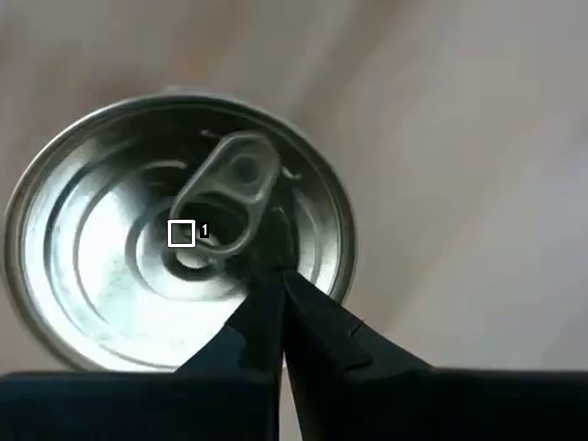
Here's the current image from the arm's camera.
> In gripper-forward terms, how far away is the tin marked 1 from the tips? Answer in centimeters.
2.3 cm.
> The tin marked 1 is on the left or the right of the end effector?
Left.
